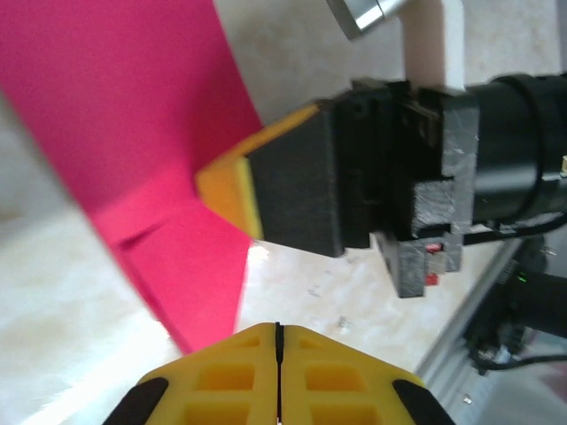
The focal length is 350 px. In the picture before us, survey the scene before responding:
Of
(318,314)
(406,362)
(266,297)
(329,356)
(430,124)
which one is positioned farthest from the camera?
(406,362)

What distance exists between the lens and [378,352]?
0.266 meters

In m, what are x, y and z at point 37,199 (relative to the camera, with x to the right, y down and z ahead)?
(-0.089, -0.006, 0.128)

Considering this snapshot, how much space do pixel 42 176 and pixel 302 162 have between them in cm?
9.6

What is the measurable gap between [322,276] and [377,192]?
98mm

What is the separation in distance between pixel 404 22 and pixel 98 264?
0.151 metres

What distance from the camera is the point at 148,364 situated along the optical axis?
15.9 cm

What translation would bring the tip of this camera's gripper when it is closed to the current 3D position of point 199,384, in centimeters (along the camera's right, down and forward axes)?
(-1.6, -0.2, -2.8)

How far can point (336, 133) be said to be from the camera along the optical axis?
12.6 cm

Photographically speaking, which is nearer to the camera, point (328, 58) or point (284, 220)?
point (284, 220)

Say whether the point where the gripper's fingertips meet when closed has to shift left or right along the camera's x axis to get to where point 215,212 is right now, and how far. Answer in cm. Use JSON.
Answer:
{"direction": "left", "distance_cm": 2.9}

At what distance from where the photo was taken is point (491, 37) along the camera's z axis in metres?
0.325

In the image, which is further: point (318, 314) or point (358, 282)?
point (358, 282)

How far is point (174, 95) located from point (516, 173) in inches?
5.50

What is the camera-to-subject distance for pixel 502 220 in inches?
5.45

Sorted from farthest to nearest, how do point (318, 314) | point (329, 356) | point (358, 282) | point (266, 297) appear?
point (358, 282), point (318, 314), point (266, 297), point (329, 356)

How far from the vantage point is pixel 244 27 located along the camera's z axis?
171mm

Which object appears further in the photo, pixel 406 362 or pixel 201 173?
pixel 406 362

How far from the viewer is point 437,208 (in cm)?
10.6

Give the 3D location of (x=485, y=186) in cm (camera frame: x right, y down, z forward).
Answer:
(7.5, -1.1, 12.5)

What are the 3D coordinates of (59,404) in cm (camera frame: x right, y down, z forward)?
(-8.8, 7.6, 13.9)

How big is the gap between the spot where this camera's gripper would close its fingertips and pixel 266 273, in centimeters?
10.1

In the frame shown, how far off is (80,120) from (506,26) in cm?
39.7

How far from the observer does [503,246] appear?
391mm

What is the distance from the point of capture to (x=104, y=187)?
0.140 meters

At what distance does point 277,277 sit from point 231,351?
12.6cm

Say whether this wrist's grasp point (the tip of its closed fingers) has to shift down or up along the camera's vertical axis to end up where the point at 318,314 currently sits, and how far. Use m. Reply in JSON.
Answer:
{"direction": "down", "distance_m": 0.029}
